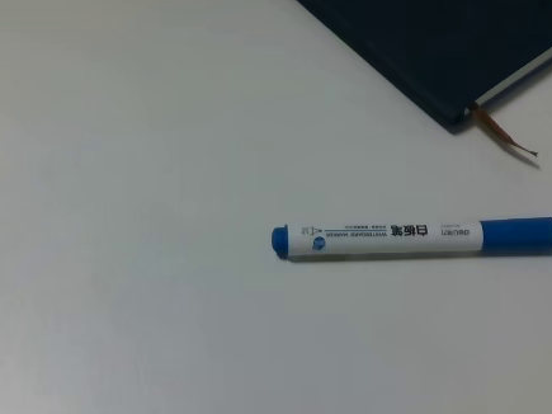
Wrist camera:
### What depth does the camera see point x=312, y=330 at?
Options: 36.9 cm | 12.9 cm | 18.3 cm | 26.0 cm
36.9 cm

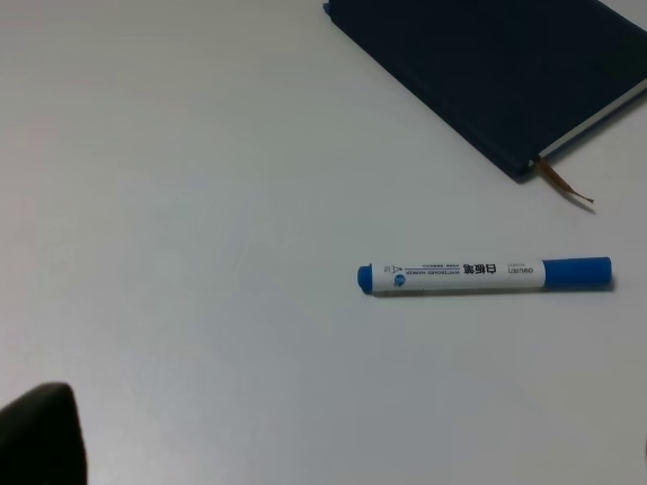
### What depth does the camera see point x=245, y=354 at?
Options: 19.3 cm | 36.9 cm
36.9 cm

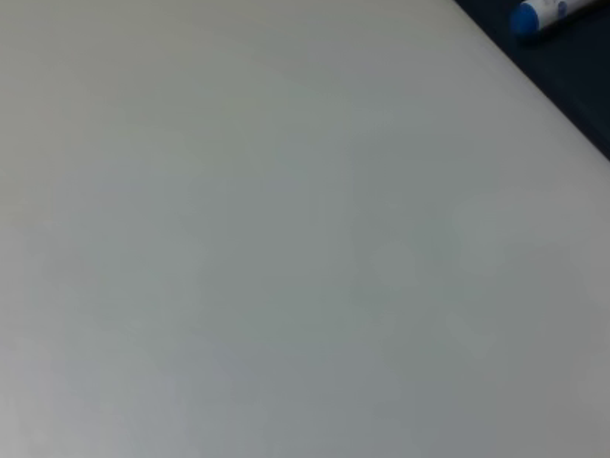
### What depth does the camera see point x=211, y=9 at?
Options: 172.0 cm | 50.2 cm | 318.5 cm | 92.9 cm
50.2 cm

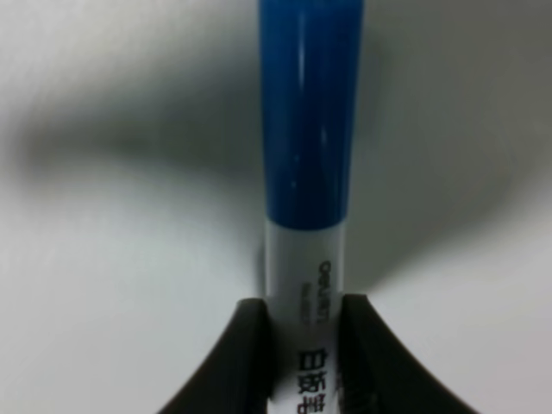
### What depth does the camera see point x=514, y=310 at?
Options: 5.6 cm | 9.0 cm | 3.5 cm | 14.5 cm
14.5 cm

